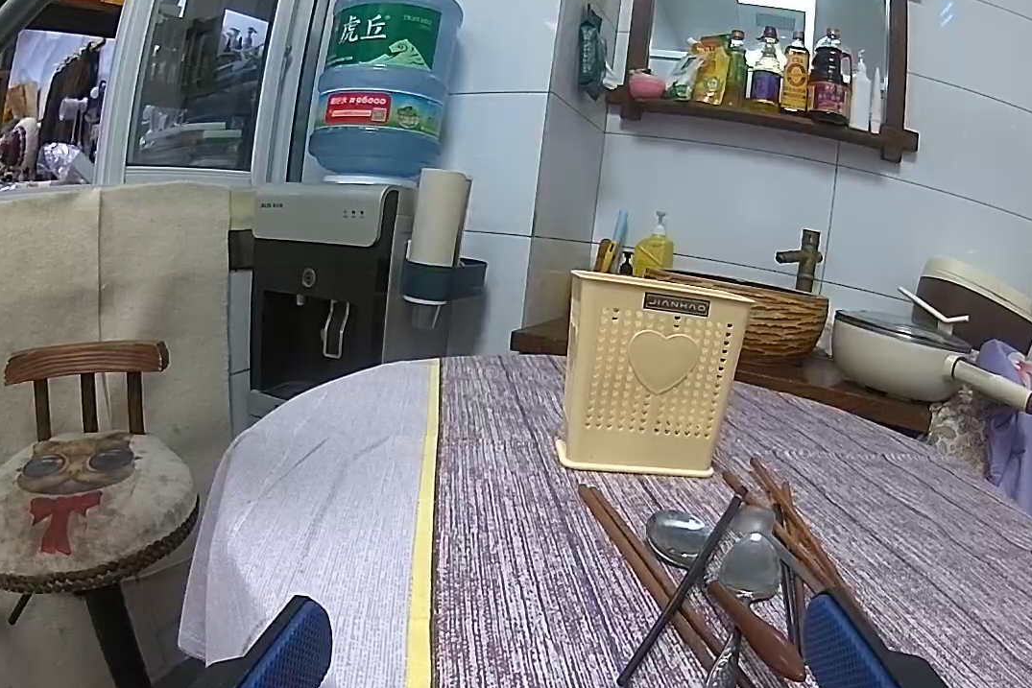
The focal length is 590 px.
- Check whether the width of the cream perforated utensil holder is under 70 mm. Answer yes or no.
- no
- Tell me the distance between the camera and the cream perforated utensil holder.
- 457 mm
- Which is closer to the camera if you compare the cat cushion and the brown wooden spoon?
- the brown wooden spoon
